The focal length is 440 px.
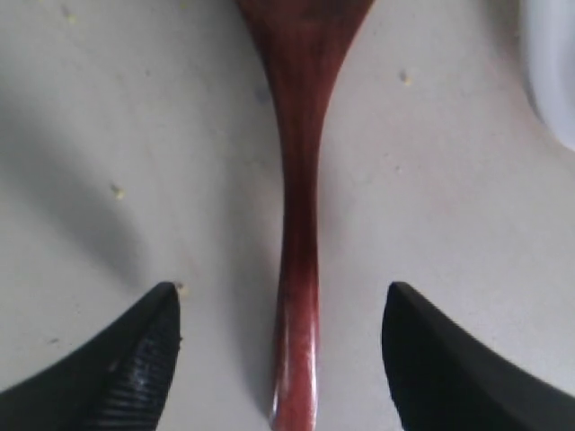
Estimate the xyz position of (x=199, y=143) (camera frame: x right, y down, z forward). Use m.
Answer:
(-0.022, -0.014, 0.114)

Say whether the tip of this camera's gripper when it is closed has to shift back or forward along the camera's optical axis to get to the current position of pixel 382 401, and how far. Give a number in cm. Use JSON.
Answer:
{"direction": "forward", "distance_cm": 3.4}

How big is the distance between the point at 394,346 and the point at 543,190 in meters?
0.066

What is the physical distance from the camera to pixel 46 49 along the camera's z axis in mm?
103

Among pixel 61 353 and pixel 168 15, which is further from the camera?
pixel 61 353

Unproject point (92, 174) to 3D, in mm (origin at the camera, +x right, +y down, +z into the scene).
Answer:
(-50, -6, 114)

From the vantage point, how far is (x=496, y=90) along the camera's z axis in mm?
119

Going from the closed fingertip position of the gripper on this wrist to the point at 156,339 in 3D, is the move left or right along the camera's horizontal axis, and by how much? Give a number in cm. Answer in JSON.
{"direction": "left", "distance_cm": 2.7}

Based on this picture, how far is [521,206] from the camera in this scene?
0.133 metres

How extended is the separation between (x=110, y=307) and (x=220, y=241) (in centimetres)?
3.8

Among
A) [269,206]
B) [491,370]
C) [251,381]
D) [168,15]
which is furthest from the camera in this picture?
[251,381]

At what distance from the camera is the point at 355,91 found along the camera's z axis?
0.376 ft

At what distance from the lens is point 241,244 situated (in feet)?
0.414

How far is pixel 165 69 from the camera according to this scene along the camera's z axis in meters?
0.107

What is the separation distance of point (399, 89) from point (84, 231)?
0.091 m

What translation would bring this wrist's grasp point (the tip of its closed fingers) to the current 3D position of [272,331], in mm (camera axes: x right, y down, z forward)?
(-3, 10, 18)

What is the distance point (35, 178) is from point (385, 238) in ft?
0.315

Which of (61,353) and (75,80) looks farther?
(61,353)

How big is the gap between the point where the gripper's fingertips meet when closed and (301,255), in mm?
17

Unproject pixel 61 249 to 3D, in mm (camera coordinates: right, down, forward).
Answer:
(-60, 14, 120)

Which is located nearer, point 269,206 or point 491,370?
point 491,370

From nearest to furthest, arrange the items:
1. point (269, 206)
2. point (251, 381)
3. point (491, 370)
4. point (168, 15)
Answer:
1. point (491, 370)
2. point (168, 15)
3. point (269, 206)
4. point (251, 381)

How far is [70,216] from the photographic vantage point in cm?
11.8

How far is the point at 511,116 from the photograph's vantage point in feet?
0.401

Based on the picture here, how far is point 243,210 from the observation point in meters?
0.123

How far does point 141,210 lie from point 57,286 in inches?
1.30

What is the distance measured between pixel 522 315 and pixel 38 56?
0.160 meters
